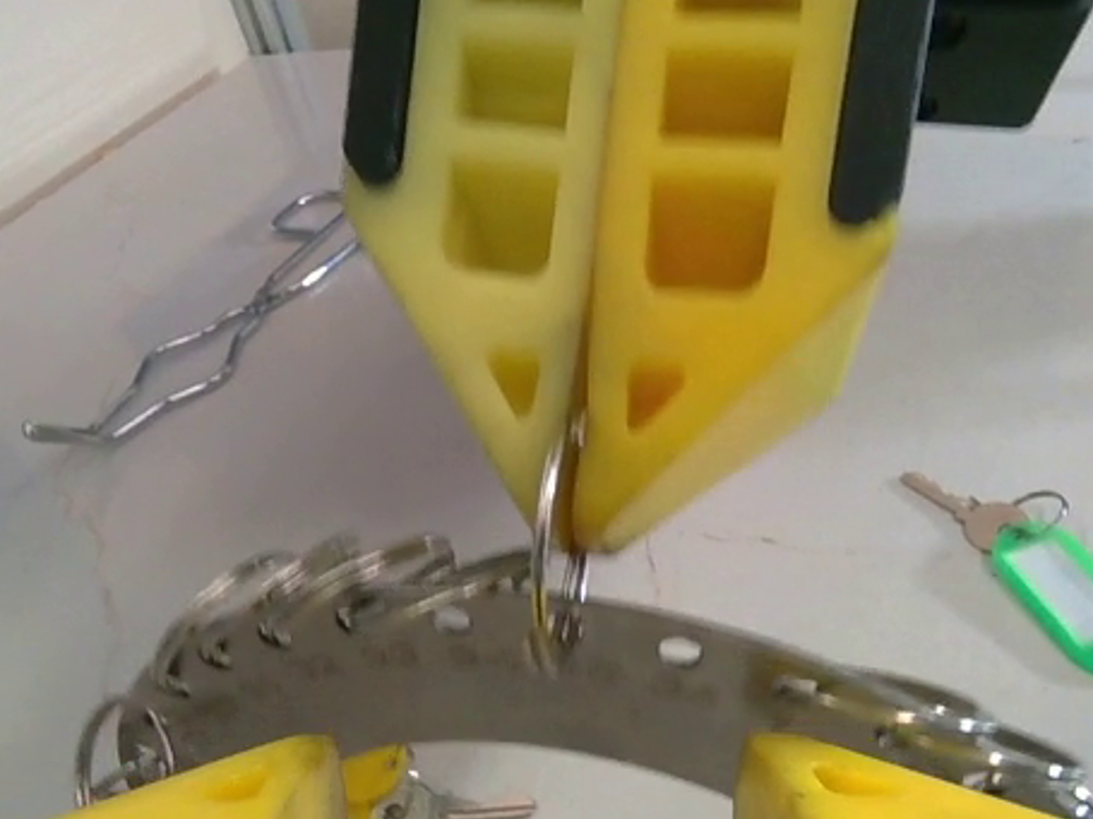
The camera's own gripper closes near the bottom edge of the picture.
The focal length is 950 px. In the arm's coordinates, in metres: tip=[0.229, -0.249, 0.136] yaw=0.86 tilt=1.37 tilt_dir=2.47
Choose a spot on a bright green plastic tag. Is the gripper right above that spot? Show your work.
Bright green plastic tag: at (1062, 592)
Going straight down, the gripper lands: below the image
Gap right in the image: about 0.113 m
Gap up in the image: about 0.113 m
Image right, in the arm's axes = (cos(yaw), sin(yaw)) = (cos(0.86), sin(0.86)) = (0.652, 0.758)
Image up, in the arm's axes = (-sin(yaw), cos(yaw)) = (-0.758, 0.652)
Move = gap right * image right + gap up * image up = 0.113 * (0.652, 0.758) + 0.113 * (-0.758, 0.652) = (-0.012, 0.159) m
New position = tip + move = (0.229, -0.249) + (-0.012, 0.159) = (0.217, -0.090) m
Distance to move = sqrt((-0.012)^2 + 0.159^2) = 0.159 m
Lined up (within 0.02 m)? 0.159 >= 0.02, so no
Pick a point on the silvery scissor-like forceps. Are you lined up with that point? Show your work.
Silvery scissor-like forceps: at (210, 351)
Going straight down, the gripper lands: below the image
Gap right in the image: about -0.168 m
Gap up in the image: about 0.301 m
Image right, in the arm's axes = (cos(yaw), sin(yaw)) = (cos(0.86), sin(0.86)) = (0.652, 0.758)
Image up, in the arm's axes = (-sin(yaw), cos(yaw)) = (-0.758, 0.652)
Move = gap right * image right + gap up * image up = -0.168 * (0.652, 0.758) + 0.301 * (-0.758, 0.652) = (-0.338, 0.069) m
New position = tip + move = (0.229, -0.249) + (-0.338, 0.069) = (-0.109, -0.180) m
Distance to move = sqrt((-0.338)^2 + 0.069^2) = 0.345 m
Lined up (within 0.02 m)? 0.345 >= 0.02, so no
